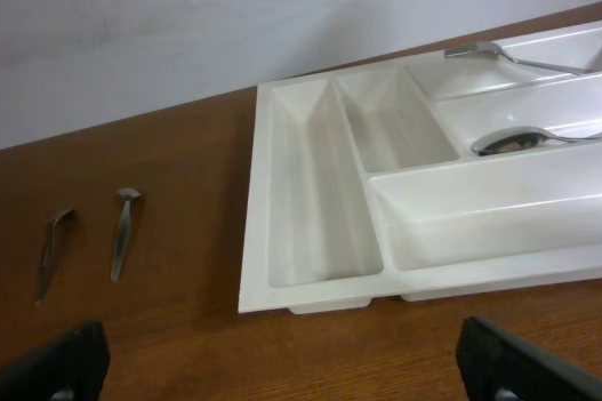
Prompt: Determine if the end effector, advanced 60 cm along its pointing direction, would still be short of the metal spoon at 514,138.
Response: No

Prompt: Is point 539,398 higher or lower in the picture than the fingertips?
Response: Lower

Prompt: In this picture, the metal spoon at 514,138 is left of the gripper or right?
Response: right

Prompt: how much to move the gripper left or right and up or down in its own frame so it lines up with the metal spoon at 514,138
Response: 22.4 cm to the right / 2.7 cm down

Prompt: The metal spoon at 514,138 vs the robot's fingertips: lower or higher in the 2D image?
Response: Higher

